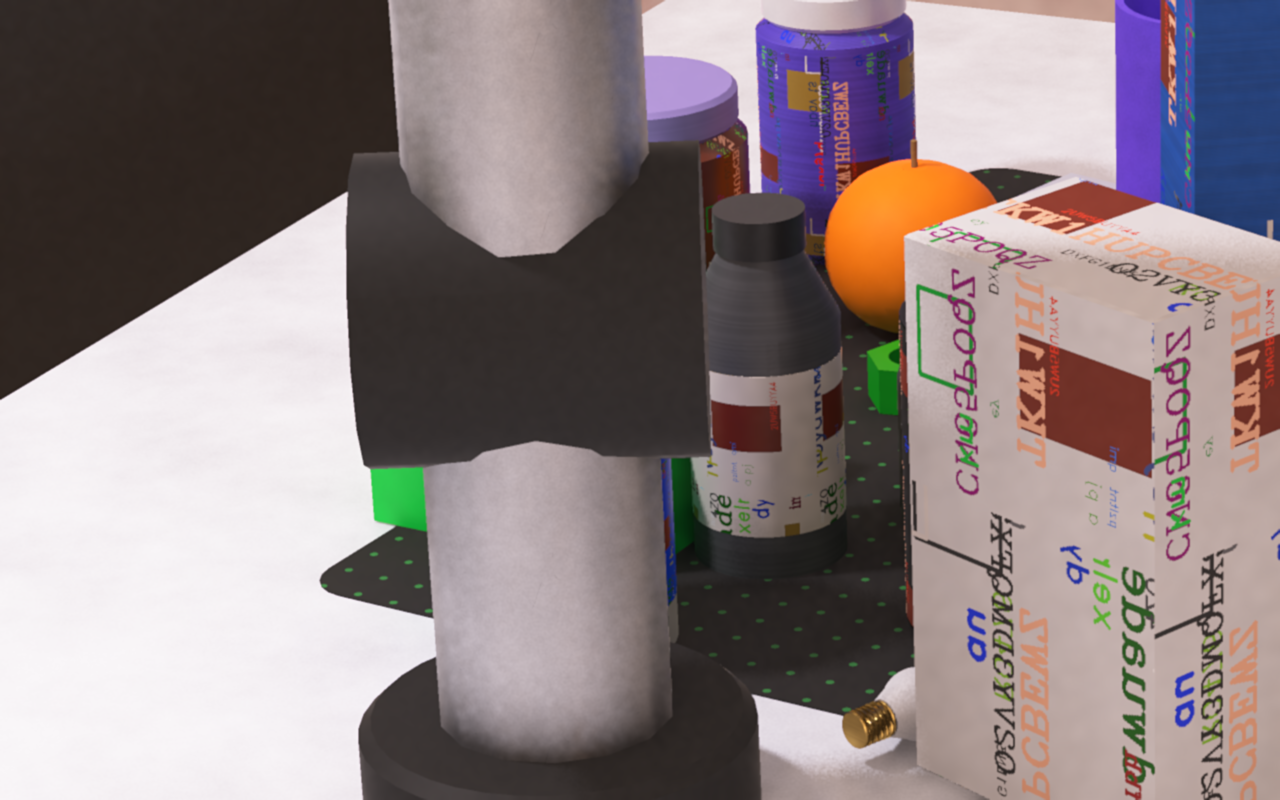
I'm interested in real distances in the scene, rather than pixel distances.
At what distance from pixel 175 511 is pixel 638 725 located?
0.310 m

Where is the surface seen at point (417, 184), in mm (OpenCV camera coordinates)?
(-60, -58, 1188)

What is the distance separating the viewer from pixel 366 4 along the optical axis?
205.6cm

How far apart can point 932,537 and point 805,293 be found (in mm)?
161

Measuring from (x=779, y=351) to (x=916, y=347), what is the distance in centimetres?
15.7

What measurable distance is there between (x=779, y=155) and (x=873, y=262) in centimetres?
10.7

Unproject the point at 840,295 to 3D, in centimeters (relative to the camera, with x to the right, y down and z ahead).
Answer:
(7.4, -3.9, 161.5)

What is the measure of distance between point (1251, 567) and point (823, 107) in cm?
48.5

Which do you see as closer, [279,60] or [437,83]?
[437,83]

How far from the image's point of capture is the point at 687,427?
47.00 inches

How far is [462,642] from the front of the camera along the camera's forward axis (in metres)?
1.234

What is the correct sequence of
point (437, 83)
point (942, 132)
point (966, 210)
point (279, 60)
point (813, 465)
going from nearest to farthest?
point (437, 83) → point (813, 465) → point (966, 210) → point (942, 132) → point (279, 60)

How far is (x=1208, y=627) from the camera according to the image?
1.213 metres

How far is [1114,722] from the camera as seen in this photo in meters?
1.223

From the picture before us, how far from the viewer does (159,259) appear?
6.334ft

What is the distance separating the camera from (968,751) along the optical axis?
1.278m

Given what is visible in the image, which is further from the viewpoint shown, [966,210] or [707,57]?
[707,57]

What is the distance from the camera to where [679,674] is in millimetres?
1286

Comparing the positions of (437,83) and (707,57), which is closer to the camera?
(437,83)

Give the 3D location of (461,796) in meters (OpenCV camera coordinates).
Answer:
(-0.050, 0.111, 1.223)

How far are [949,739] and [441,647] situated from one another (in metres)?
0.154

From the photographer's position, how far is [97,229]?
6.183ft

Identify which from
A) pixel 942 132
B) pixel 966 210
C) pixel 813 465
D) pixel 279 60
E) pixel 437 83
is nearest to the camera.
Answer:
pixel 437 83
